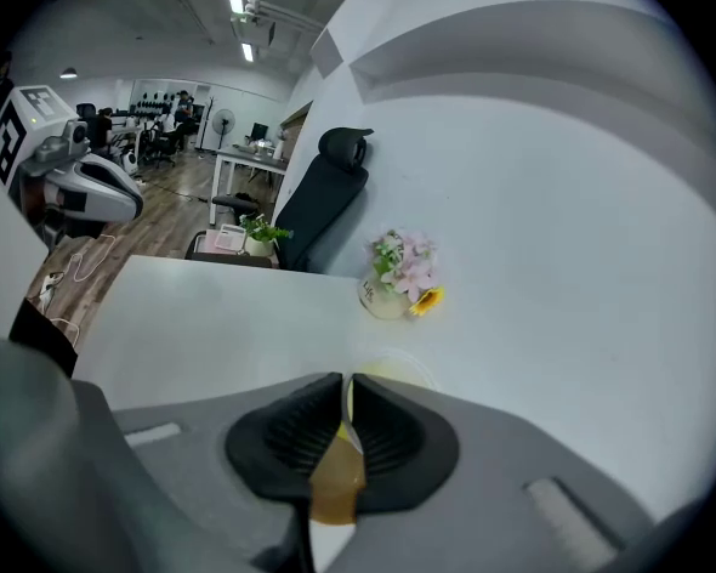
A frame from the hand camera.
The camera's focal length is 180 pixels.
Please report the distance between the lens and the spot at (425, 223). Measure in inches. 16.9 inches.
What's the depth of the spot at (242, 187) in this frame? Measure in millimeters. 2593 millimeters.
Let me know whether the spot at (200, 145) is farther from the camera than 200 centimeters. Yes.
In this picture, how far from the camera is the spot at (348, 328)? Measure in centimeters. 34.2 centimeters.
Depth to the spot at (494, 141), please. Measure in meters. 0.277 meters.
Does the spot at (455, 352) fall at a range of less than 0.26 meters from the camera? No.
